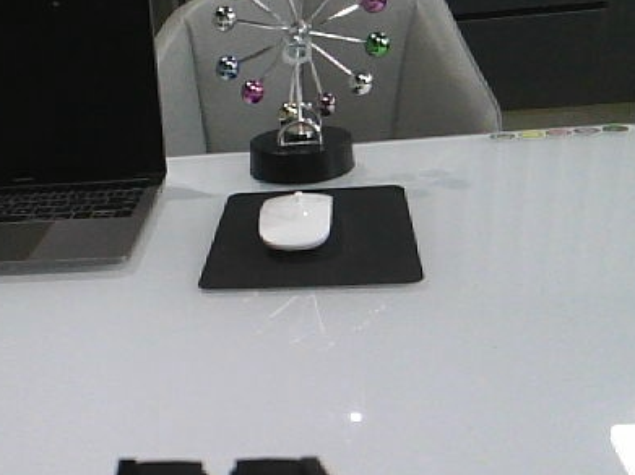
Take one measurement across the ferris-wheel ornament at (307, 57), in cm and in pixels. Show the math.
True size ≈ 16.5 cm
Opposite edges: (216, 63), (388, 53)
Size in the image = √((388 − 216)² + (63 − 53)²) = 172 px
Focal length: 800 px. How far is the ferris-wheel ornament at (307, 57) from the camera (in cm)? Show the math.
Distance from the camera = focal length × true size / size in the image = 800 × 16.5 / 172 = 76.7 cm
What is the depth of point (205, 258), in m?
0.642
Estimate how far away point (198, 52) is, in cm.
104.5
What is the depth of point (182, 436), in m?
0.432
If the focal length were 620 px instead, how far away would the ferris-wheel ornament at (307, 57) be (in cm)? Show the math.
Distance from the camera = focal length × true size / size in the image = 620 × 16.5 / 172 = 59.5 cm
